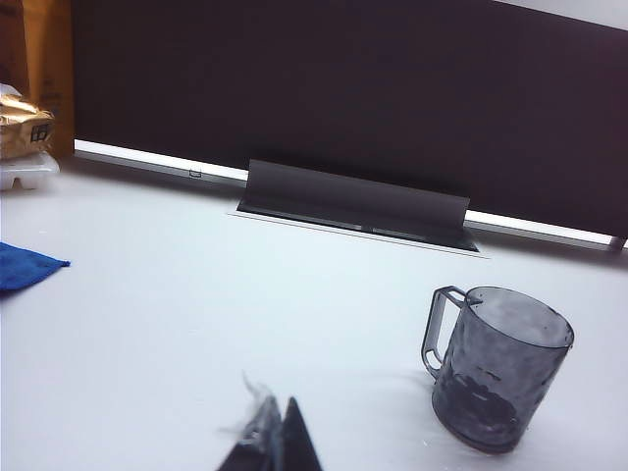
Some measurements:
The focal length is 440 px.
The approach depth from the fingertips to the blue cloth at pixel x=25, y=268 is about 29 centimetres.
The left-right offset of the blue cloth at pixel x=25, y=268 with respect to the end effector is 27 centimetres left.
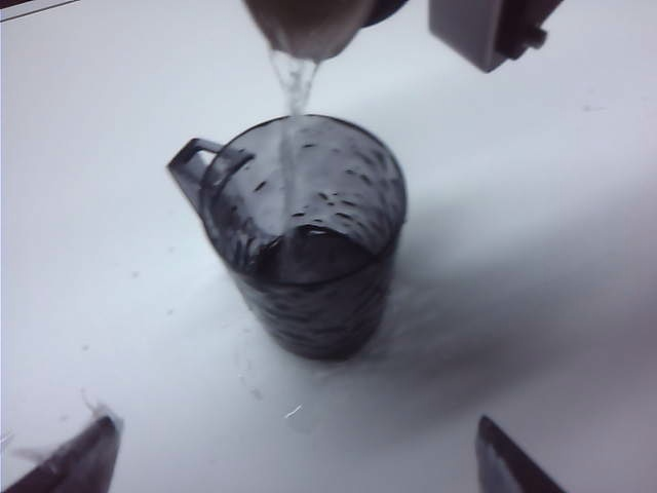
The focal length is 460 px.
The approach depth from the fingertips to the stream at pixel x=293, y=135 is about 13 centimetres.
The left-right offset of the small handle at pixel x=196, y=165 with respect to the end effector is 5 centimetres left.
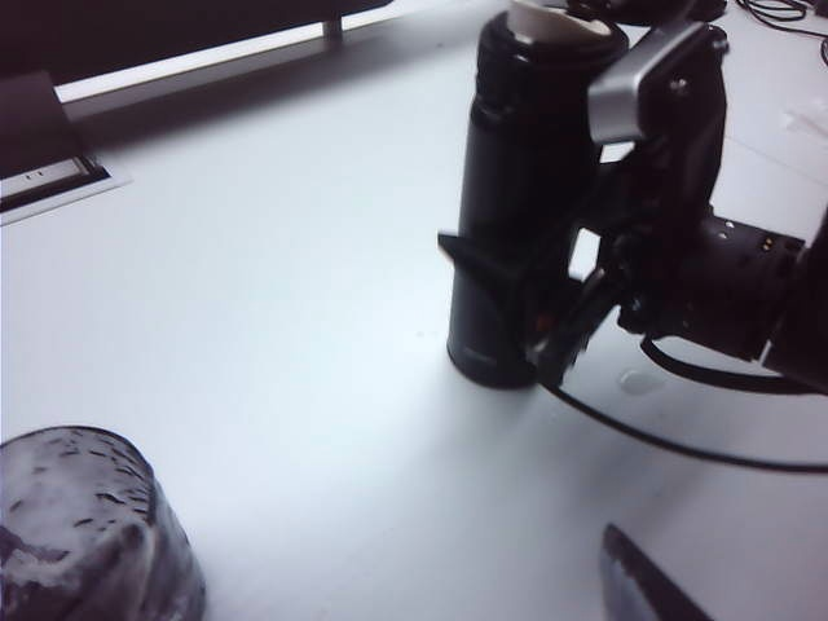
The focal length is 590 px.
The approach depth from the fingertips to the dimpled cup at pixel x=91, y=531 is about 7 centimetres.
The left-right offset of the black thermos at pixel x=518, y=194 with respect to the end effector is 5 centimetres right.
